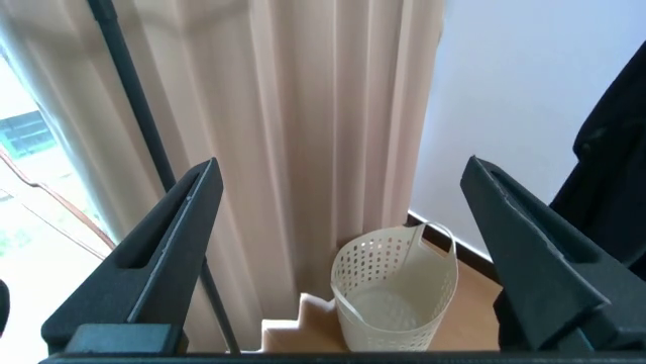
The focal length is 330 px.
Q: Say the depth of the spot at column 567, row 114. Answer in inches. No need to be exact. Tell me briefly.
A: The camera is 40 inches from the spot at column 567, row 114.
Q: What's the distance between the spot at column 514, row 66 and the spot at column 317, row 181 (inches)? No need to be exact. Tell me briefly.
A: They're about 30 inches apart.
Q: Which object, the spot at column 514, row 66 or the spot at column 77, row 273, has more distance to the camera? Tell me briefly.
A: It would be the spot at column 514, row 66.
